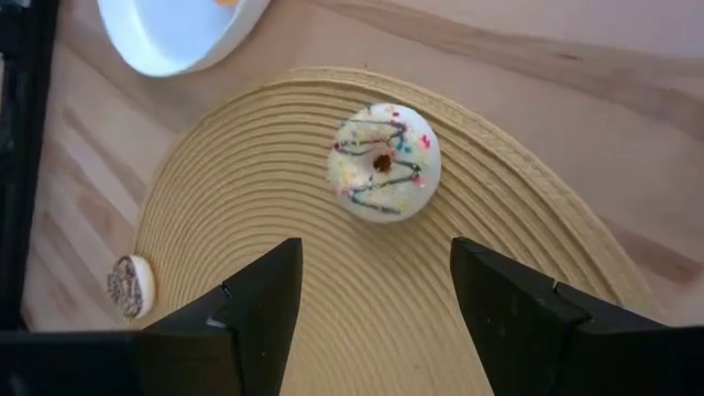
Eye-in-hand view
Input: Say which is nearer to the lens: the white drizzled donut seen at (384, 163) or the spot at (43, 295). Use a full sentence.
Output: Of the two, the white drizzled donut seen at (384, 163) and the spot at (43, 295), the one nearest the camera is the white drizzled donut seen at (384, 163).
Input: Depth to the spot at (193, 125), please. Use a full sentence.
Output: Seen from the camera, the spot at (193, 125) lies at a depth of 24.5 cm.
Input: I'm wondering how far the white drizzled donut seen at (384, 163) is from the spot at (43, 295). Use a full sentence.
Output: The white drizzled donut seen at (384, 163) lies at a distance from the spot at (43, 295) of about 50.3 cm.
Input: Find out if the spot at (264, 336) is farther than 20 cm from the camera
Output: No
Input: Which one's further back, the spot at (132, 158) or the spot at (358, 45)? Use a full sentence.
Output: Depth comparison of the spot at (132, 158) and the spot at (358, 45): the farther is the spot at (132, 158).
